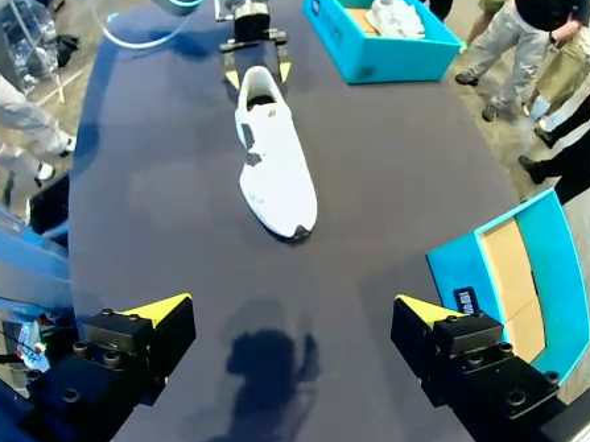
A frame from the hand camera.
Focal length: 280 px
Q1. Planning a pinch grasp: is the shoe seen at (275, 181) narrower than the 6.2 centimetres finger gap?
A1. Nope.

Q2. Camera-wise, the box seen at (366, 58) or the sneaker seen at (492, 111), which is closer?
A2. The box sits closer.

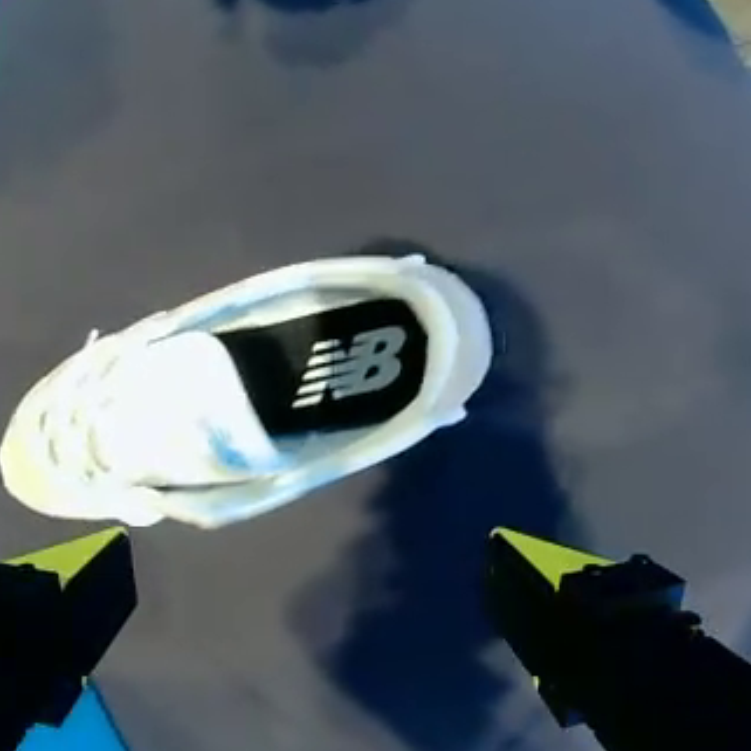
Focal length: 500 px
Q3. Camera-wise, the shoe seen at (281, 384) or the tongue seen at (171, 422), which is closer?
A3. The tongue sits closer.

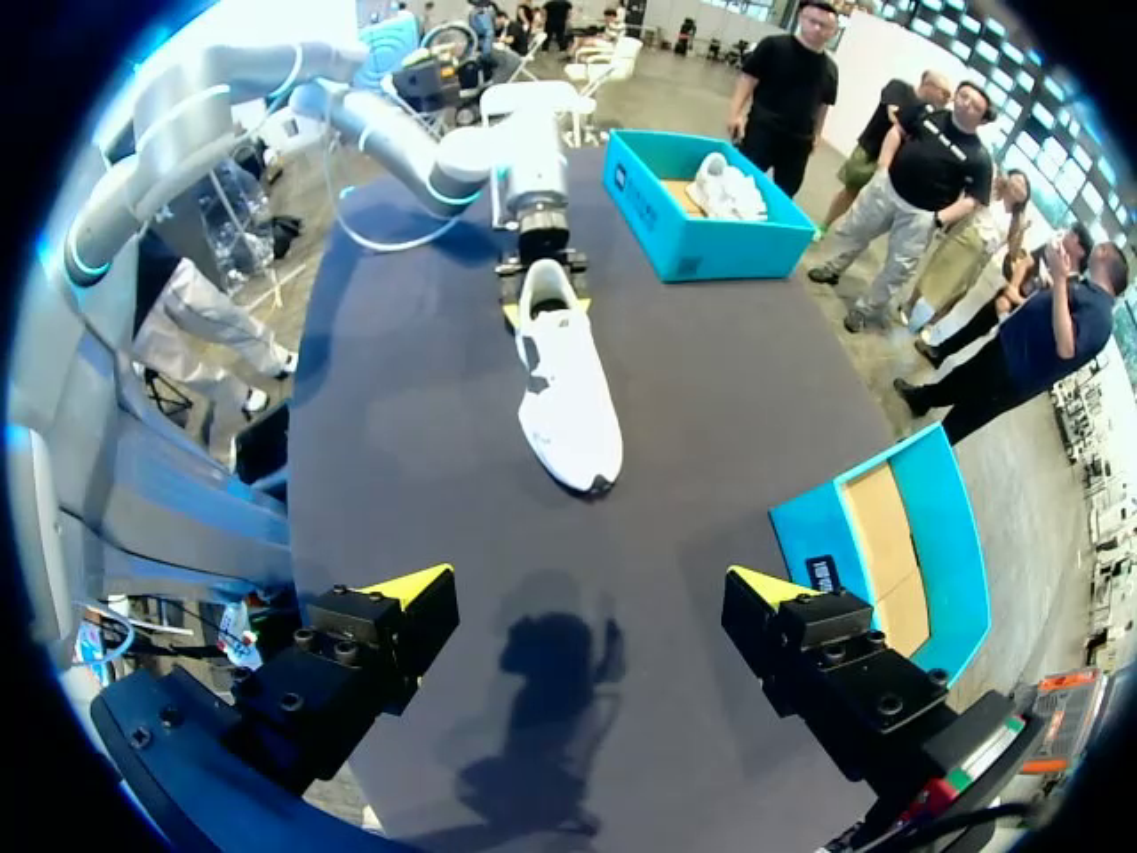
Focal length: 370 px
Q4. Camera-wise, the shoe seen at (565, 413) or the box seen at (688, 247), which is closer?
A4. The shoe sits closer.

